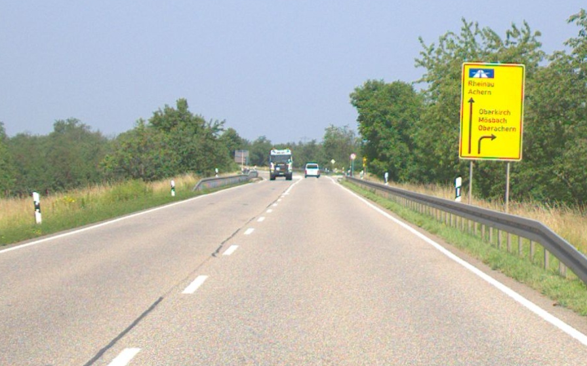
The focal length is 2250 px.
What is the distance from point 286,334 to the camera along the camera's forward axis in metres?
19.6

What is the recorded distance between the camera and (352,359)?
1745 cm

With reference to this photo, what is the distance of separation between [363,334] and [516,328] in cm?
176

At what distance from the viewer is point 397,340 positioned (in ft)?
63.3

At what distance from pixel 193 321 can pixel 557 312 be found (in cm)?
408

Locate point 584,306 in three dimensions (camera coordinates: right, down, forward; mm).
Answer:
(3128, 1318, 24061)

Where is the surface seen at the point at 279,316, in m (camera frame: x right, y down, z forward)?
(-0.14, 1.31, 22.09)

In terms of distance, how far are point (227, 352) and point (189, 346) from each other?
60 cm

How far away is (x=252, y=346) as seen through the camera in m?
18.5

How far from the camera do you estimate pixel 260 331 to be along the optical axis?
20.1m

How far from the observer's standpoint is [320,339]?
19306 mm

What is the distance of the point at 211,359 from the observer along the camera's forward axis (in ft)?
56.7

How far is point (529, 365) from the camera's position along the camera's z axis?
55.6 feet

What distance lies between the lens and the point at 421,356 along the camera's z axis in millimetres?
17732

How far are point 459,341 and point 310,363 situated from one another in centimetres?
258

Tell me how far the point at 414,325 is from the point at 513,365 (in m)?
4.20

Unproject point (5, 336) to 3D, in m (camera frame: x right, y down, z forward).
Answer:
(-2.44, 1.30, 19.11)
